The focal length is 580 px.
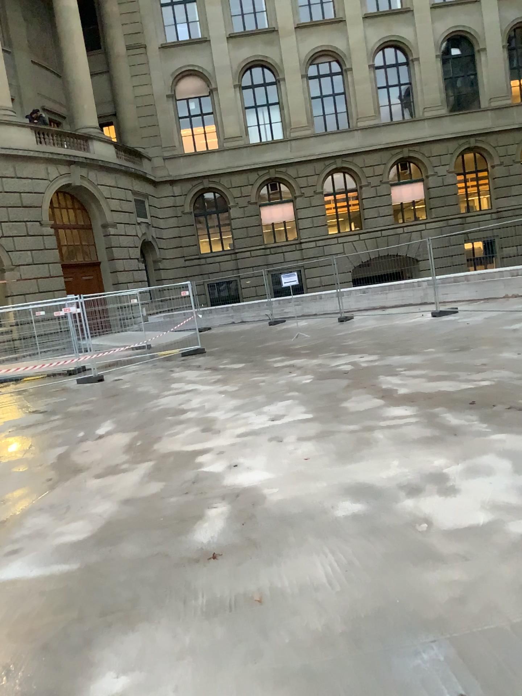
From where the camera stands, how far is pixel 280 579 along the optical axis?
112 inches

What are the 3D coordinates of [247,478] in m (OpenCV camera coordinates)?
(-0.10, 1.07, 4.47)

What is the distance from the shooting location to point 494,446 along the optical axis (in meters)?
4.25

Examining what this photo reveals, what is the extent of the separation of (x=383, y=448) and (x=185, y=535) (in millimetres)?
1854

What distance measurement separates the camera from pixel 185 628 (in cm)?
255

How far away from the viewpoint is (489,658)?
2066 millimetres

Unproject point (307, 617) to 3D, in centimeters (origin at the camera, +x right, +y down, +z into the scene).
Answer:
(20, 119, 248)

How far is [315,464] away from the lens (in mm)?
4551

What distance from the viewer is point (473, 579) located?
258cm

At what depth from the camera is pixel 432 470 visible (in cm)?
398

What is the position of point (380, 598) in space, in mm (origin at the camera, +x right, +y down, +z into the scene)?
(532, 1134, 2539)

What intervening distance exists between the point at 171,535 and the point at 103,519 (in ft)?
2.29

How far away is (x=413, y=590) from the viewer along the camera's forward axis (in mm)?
2564

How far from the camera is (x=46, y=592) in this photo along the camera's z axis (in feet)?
10.1

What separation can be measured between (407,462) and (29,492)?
3.13 m

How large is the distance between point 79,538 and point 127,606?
1.08 meters
